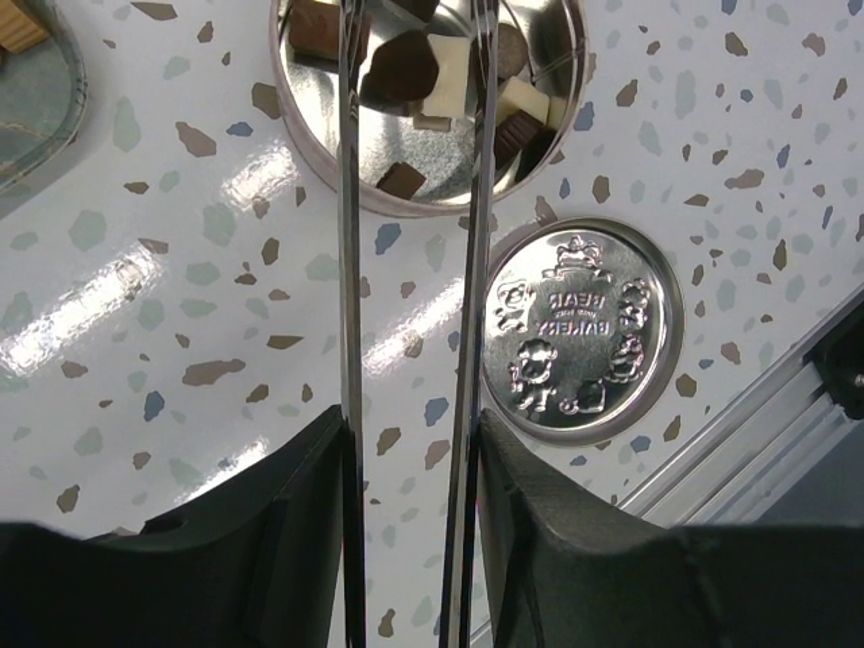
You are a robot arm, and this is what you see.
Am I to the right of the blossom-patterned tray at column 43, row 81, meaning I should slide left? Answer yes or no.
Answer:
yes
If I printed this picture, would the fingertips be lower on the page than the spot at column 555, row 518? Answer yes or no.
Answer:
No.
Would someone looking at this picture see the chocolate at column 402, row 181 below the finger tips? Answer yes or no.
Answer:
No.
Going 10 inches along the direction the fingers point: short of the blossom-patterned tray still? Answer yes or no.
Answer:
no
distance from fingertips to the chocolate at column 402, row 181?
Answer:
Distance from the fingertips to the chocolate at column 402, row 181: 5.5 inches.
